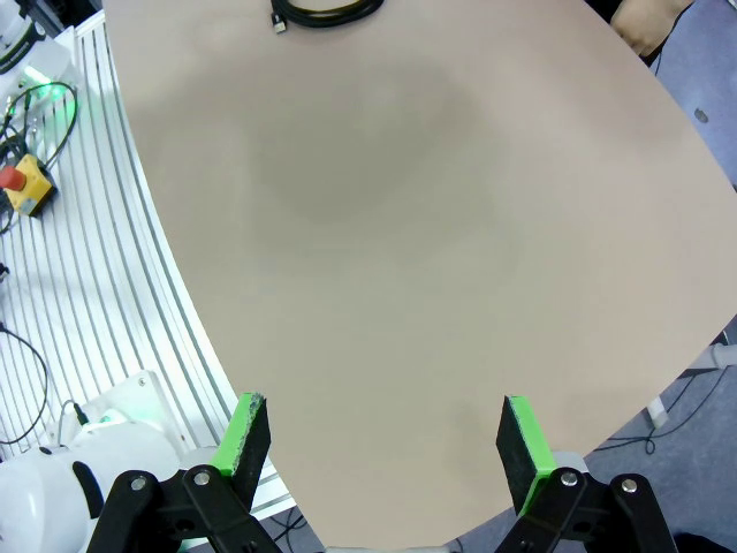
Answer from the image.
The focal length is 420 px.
(1) Given pixel 80,490 and pixel 65,387, return the one closer to the camera.
Solution: pixel 80,490
(2) Of pixel 83,365 and pixel 496,409, which has the smaller depth?
Solution: pixel 496,409
(3) Tell me how far it is between pixel 83,365 and pixel 80,490. In centimetres, please. Number only.
Solution: 27.9
